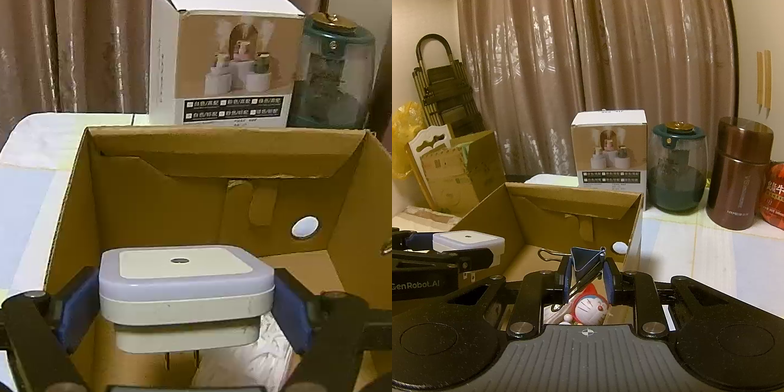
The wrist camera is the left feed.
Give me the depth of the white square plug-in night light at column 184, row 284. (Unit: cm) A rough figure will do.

13 centimetres.

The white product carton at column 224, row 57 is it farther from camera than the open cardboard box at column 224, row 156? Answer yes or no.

Yes.

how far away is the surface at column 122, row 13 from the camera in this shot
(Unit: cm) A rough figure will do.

120 centimetres.

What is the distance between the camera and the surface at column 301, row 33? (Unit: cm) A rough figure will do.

38 centimetres.

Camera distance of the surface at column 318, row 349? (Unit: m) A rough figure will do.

0.08 metres.

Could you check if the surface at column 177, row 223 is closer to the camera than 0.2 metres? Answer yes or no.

No.

